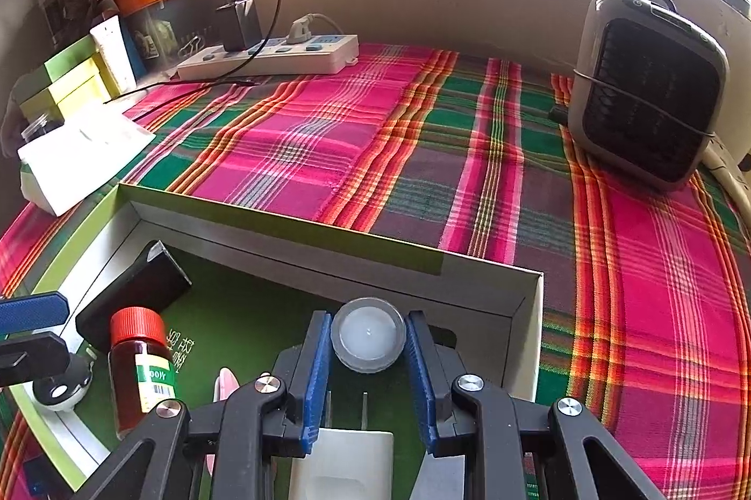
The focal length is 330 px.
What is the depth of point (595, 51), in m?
0.157
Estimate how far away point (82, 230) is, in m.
0.150
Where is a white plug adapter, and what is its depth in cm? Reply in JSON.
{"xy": [339, 491], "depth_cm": 7.9}
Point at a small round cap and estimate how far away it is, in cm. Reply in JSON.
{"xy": [366, 339], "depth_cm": 11.5}
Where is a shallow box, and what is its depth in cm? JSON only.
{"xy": [526, 307], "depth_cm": 11.3}
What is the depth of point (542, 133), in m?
0.232
